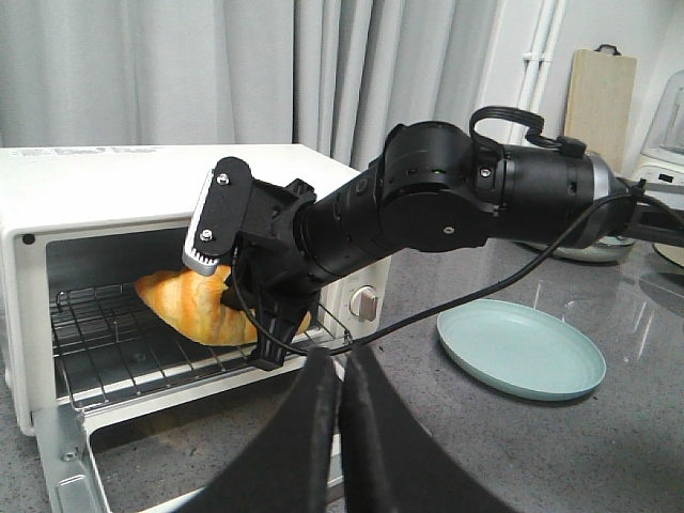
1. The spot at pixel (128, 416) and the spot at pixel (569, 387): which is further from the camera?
The spot at pixel (569, 387)
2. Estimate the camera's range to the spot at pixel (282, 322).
37.5 cm
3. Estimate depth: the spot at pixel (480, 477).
47.1 cm
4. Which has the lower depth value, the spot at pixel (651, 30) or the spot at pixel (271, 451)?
The spot at pixel (271, 451)
